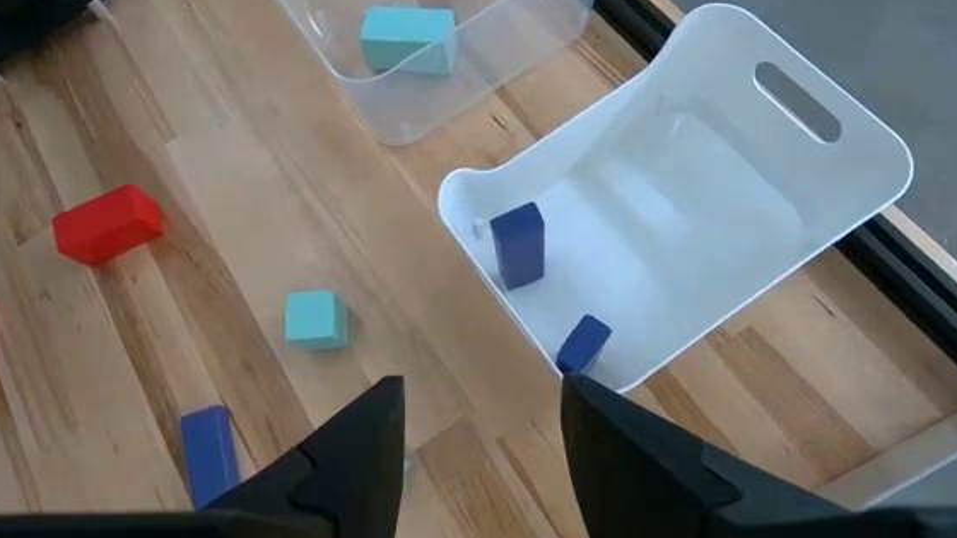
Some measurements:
- Approaching the red block seen at (113, 222) to sweep it apart from the teal cube seen at (315, 318): come at it from the right or left, in camera terms?
- Right
- Which direction should the purple block seen at (520, 224) be nudged, right or left, to bring it sideways toward the teal cube seen at (315, 318) in the picture?
- Left
- Taking horizontal pixel position as a number rising toward the right, does the red block seen at (113, 222) score lower than the purple block seen at (520, 224)?
- Yes
